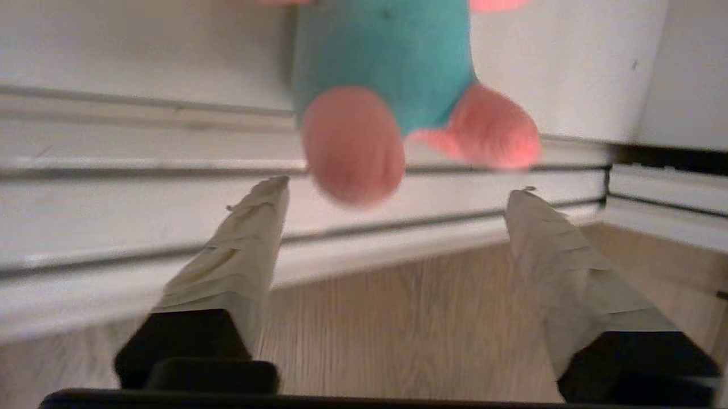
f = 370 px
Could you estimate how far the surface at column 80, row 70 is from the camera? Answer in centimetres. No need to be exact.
17cm
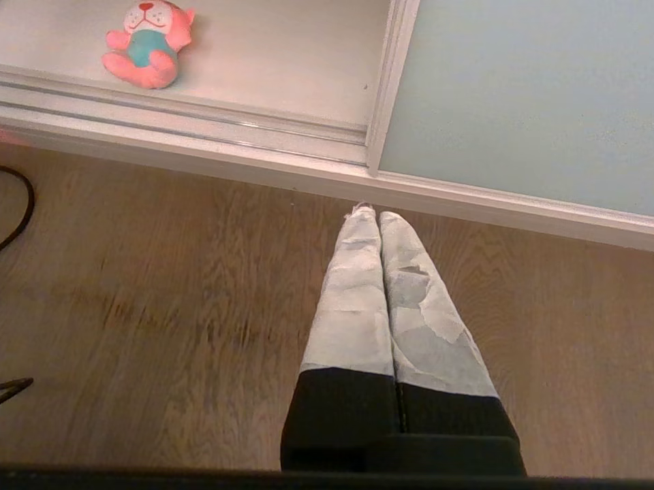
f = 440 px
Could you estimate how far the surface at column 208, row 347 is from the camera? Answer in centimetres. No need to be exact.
71cm
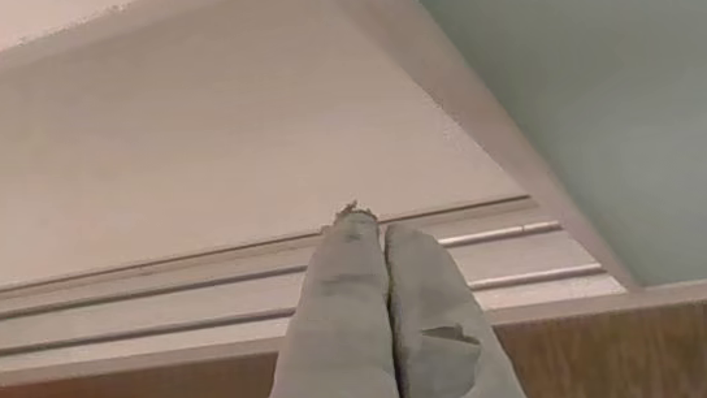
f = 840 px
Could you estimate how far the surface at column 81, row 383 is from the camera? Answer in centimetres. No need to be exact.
98cm
